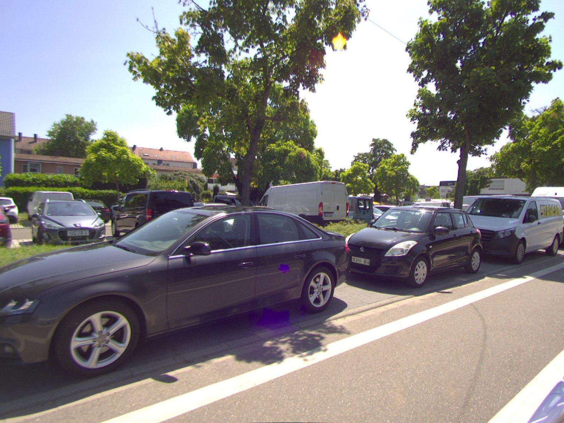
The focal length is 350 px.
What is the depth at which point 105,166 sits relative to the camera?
89.1ft

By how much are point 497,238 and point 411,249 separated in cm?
471

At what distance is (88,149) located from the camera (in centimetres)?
2810

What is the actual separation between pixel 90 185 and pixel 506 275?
2981 centimetres

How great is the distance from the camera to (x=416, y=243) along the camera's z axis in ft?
21.3

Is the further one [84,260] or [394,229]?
[394,229]

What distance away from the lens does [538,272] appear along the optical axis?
8.32m

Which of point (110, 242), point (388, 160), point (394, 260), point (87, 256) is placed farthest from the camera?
point (388, 160)

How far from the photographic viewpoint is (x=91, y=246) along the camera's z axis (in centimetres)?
401

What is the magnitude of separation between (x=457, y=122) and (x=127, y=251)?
43.4 ft

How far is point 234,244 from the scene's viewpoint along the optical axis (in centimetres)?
464

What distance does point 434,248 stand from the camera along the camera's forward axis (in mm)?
6674

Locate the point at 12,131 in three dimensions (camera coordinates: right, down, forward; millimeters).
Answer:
(-30045, -8621, 39771)

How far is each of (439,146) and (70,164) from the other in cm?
6059

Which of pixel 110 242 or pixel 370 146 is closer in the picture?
pixel 110 242

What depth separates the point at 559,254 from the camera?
11528 millimetres

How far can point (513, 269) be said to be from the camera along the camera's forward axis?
870 centimetres

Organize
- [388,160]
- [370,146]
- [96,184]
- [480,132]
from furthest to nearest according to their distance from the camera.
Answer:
1. [370,146]
2. [388,160]
3. [96,184]
4. [480,132]

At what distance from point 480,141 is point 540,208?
4977 millimetres

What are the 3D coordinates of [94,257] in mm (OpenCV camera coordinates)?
(-1854, 437, 3519)

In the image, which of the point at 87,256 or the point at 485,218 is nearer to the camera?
the point at 87,256

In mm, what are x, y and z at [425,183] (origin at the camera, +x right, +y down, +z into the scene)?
(23038, -4275, 55322)

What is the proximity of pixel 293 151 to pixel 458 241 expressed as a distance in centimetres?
2511
